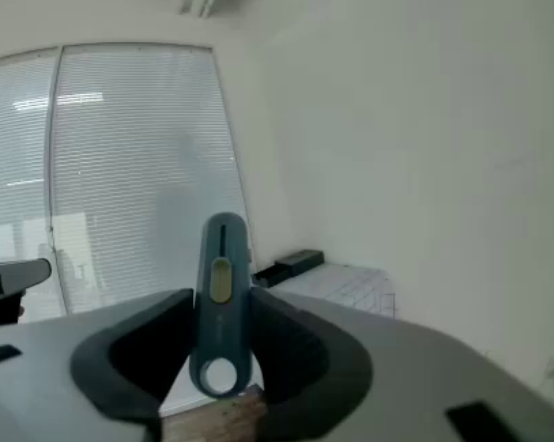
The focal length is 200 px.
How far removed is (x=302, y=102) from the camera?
3.367 ft

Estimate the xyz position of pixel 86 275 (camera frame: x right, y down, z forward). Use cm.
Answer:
(-88.1, 30.2, 71.4)

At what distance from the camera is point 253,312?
0.105 metres

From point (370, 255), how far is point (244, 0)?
1.953 m

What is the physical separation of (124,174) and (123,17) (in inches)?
46.10

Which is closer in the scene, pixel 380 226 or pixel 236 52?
pixel 380 226

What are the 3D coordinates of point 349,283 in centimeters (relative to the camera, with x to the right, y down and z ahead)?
(30.0, 25.7, 85.9)

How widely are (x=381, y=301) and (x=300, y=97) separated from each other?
1069 mm

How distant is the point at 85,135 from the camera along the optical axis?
2.270 ft

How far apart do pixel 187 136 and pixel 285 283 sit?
0.942m

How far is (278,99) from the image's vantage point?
1156mm

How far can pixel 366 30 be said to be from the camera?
64.8 centimetres

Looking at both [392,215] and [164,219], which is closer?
[392,215]

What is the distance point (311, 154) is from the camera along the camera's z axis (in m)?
1.089

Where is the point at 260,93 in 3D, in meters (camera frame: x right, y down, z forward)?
(-0.078, -0.880, 1.263)

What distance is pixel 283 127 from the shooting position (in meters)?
1.187

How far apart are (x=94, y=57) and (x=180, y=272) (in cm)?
139.4

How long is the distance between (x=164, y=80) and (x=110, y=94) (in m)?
0.334

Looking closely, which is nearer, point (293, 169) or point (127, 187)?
point (127, 187)

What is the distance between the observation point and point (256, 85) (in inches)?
49.75

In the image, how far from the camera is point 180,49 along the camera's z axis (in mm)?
975
